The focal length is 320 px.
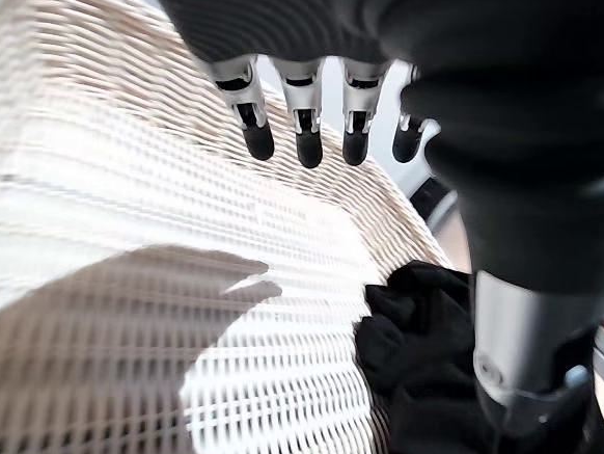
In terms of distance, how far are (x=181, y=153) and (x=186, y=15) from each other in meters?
0.15

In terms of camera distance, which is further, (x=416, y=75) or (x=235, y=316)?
(x=235, y=316)

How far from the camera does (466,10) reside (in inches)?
2.03

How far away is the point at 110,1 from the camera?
0.18 m

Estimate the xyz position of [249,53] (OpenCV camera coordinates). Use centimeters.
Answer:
(-1.4, -4.7, 9.2)

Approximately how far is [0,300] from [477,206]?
0.462ft

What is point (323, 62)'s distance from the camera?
0.381 feet

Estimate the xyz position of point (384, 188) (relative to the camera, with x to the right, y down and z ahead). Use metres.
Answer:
(0.086, -0.040, 0.334)

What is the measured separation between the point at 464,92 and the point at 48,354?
5.31 inches

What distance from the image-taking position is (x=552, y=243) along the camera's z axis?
57 mm

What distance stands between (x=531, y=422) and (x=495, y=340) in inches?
1.02

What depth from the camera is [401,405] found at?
16.9cm

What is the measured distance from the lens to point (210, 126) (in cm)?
24.7

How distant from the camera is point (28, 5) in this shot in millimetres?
166

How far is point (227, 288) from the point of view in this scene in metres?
0.17

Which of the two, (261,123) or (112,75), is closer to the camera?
(261,123)

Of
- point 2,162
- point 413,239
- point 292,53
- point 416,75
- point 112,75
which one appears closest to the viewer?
point 416,75

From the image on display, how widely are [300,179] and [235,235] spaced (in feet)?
0.41

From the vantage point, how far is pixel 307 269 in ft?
0.76

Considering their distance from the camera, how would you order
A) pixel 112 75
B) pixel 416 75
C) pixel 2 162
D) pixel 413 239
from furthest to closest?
pixel 413 239, pixel 112 75, pixel 2 162, pixel 416 75

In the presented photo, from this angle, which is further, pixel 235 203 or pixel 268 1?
pixel 235 203

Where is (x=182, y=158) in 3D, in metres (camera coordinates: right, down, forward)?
(-0.078, -0.044, 0.219)

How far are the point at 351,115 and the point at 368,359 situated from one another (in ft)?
0.48
